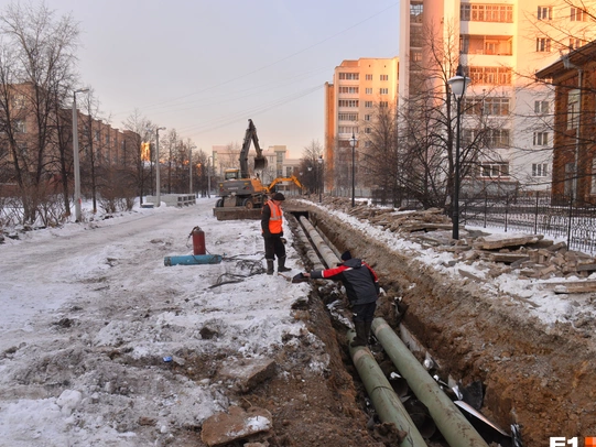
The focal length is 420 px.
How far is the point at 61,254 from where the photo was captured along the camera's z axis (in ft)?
36.4

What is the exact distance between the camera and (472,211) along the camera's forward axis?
17.5 metres

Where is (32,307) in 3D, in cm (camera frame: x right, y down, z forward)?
(-420, 133, 651)

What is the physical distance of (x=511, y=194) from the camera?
15.6m

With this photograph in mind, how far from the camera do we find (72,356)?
4264 mm

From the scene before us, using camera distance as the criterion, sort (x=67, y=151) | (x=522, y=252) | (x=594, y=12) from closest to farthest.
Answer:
(x=522, y=252) < (x=594, y=12) < (x=67, y=151)

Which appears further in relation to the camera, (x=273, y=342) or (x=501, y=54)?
(x=501, y=54)

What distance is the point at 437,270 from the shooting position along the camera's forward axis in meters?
8.36

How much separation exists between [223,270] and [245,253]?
6.60 feet

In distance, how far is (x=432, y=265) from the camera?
28.5ft

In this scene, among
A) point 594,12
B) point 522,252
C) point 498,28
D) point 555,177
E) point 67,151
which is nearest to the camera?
point 522,252

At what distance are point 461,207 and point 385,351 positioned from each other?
11.0 m

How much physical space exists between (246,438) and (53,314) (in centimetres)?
455

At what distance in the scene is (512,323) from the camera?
5592 mm

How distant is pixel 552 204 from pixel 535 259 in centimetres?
627

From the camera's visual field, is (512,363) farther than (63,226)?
No

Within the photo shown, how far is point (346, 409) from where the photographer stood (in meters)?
4.13

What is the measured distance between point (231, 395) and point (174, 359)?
97 cm

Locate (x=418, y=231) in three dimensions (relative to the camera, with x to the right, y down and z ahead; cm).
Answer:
(352, 25, 1255)

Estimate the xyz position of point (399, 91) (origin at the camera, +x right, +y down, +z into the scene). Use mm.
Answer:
(12648, -16482, 53377)

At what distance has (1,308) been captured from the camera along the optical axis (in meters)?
6.23

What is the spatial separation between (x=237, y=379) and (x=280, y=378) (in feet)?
1.60

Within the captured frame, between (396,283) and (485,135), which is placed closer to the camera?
(396,283)
